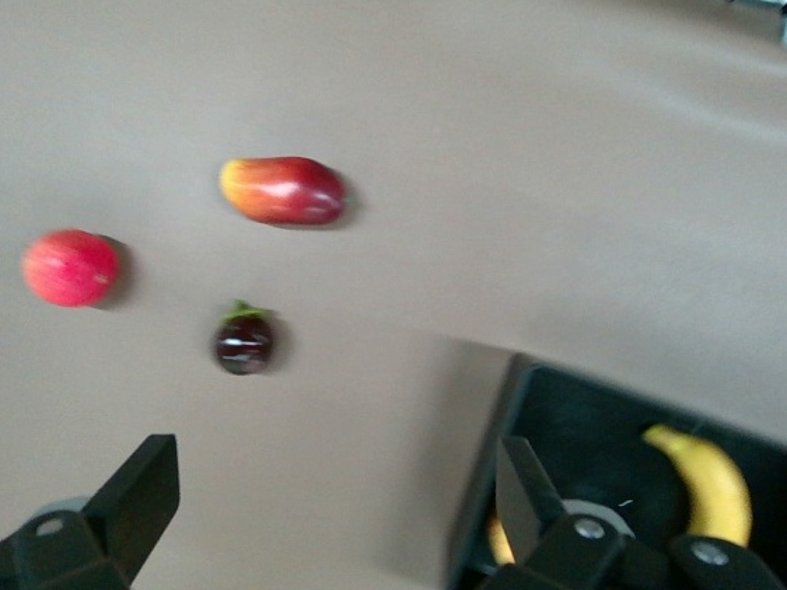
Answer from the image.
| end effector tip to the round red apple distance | 44cm |
